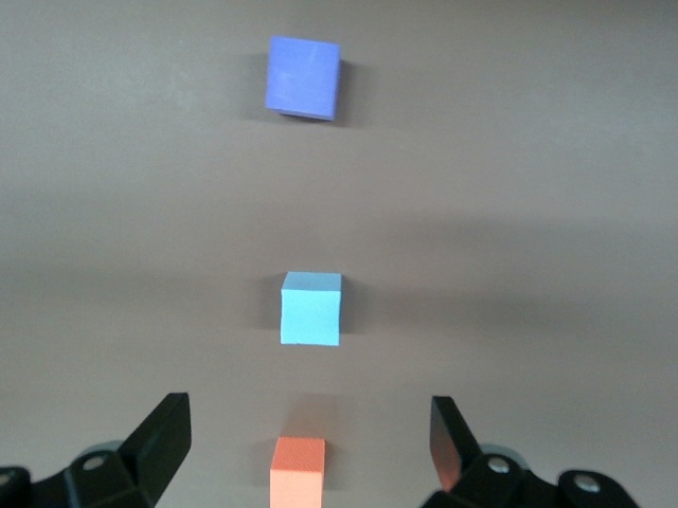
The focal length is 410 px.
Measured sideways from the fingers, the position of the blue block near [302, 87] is 2.2 centimetres to the left.
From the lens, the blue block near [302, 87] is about 36.3 centimetres away.
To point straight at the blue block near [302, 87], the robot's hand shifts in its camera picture up.
